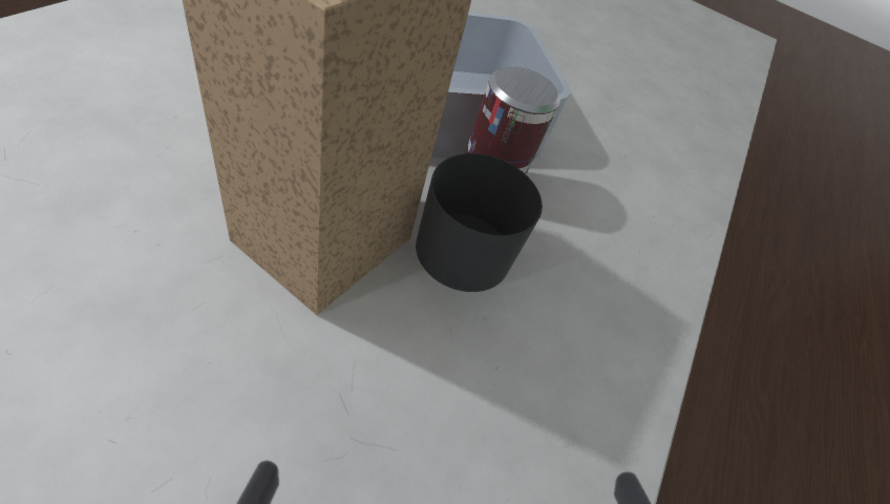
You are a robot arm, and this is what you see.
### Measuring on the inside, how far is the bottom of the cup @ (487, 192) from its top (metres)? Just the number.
0.075

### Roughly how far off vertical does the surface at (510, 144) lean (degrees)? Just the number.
0

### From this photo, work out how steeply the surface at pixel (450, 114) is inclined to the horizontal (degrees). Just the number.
90

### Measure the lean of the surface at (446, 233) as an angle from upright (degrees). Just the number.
1

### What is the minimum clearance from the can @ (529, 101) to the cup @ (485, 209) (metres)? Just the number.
0.020

